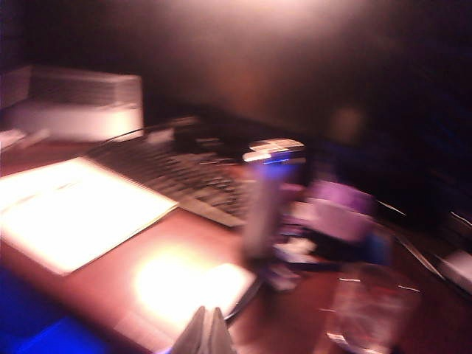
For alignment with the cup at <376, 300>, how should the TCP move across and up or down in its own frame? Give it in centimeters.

Right by 17.1 cm / down by 25.2 cm.

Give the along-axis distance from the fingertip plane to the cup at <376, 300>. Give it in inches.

8.9 in.

